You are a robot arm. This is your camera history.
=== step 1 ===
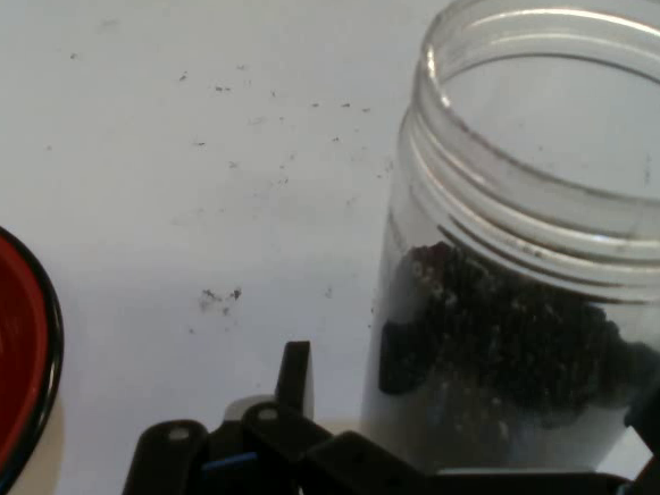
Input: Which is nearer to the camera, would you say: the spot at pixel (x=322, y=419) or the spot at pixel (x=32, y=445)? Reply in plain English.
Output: The spot at pixel (x=32, y=445) is closer.
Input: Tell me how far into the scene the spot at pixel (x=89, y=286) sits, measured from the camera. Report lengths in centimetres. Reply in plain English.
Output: Roughly 30 cm from the viewpoint.
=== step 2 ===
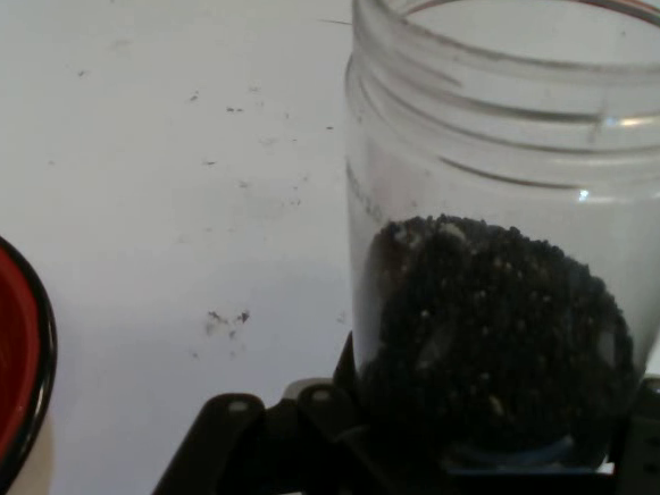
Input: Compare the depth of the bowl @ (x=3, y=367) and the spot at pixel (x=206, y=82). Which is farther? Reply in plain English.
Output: the spot at pixel (x=206, y=82)
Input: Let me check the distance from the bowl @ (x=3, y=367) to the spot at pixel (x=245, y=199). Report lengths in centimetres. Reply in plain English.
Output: They're about 14 cm apart.
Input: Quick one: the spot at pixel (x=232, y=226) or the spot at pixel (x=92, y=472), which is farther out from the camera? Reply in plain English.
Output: Looks like the spot at pixel (x=232, y=226).
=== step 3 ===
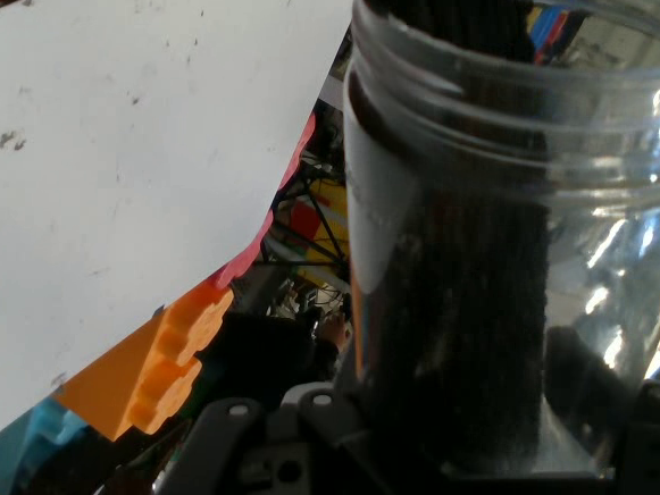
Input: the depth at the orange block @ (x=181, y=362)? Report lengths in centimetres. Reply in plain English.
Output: Somewhere near 98 cm.
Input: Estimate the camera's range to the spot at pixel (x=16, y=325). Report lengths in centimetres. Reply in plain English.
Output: I'd say 39 cm.
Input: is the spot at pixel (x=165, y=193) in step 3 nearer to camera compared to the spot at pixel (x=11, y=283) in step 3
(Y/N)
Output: N
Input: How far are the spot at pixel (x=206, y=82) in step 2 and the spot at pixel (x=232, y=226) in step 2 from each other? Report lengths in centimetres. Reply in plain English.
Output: 13 cm or so.
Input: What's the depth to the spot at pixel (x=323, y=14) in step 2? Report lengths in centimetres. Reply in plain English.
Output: It's about 47 cm away.
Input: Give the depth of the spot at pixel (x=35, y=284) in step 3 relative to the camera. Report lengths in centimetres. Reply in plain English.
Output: Its depth is about 39 cm.
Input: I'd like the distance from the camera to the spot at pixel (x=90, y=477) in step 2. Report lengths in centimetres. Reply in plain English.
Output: 23 cm.
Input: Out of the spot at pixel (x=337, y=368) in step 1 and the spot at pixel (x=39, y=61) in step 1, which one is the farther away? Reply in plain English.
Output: It would be the spot at pixel (x=39, y=61) in step 1.
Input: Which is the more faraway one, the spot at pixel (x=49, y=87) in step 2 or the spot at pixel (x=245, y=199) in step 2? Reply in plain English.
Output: The more distant is the spot at pixel (x=49, y=87) in step 2.
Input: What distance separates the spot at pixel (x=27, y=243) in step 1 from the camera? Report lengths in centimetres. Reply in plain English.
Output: The camera is 32 cm from the spot at pixel (x=27, y=243) in step 1.
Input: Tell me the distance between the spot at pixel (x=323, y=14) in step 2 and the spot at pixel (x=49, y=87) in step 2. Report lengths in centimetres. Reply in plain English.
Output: They're about 19 cm apart.
